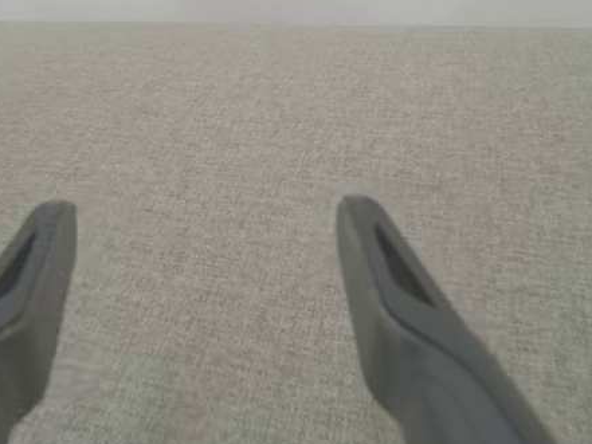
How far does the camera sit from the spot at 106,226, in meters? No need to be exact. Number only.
0.19

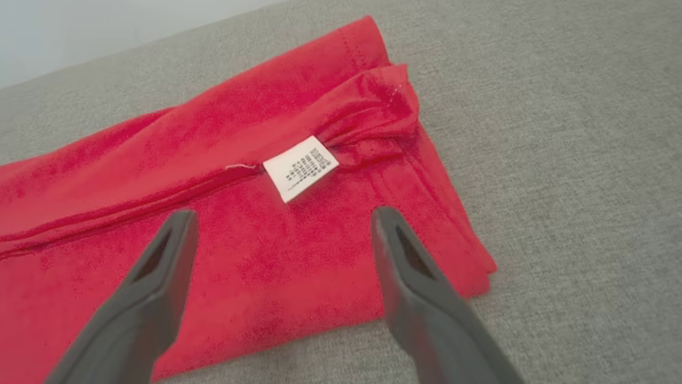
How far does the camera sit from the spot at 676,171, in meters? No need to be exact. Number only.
0.16

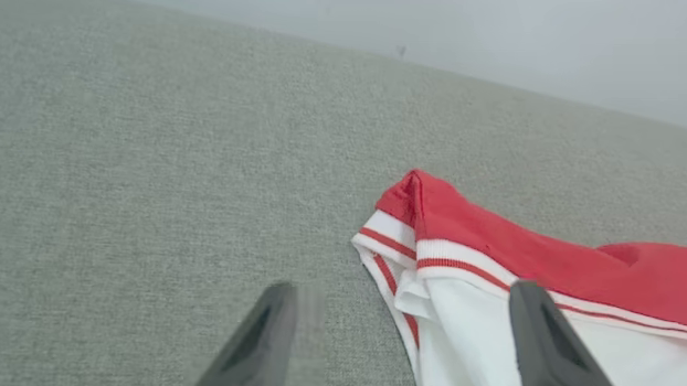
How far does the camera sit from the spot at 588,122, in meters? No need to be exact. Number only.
0.41

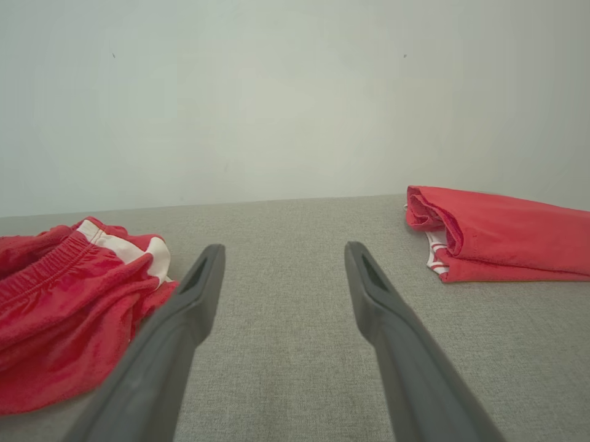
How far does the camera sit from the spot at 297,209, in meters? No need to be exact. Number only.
0.43

